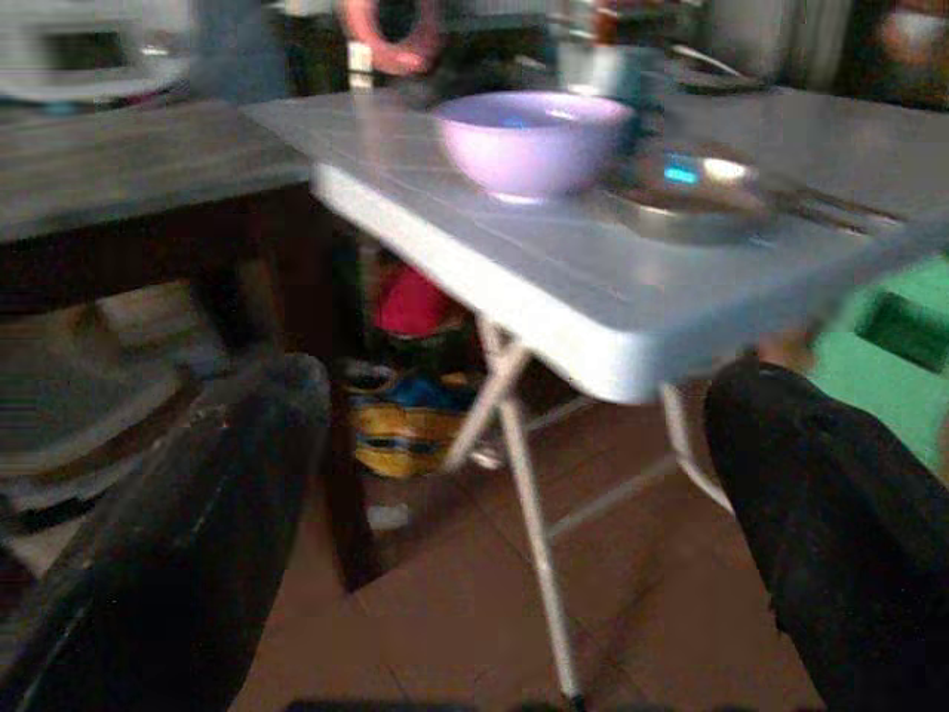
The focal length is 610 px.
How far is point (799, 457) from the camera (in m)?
0.074
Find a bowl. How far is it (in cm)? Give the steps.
Position in the image: (531, 147)
Edges: (445, 147), (619, 147)
Size in the image = 619 − 445 = 174 px
Physical size ≈ 13.3 cm
Depth = focal length × physical size / size in the image = 610 × 13.3 / 174 = 46.6 cm
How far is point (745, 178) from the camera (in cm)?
47.0
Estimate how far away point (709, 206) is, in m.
0.431
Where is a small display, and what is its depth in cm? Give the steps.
Position in the image: (74, 51)
Edges: (85, 33), (86, 70)
Size in the image = √((86 − 85)² + (70 − 33)²) = 37 px
Physical size ≈ 4.9 cm
Depth = focal length × physical size / size in the image = 610 × 4.9 / 37 = 80.8 cm
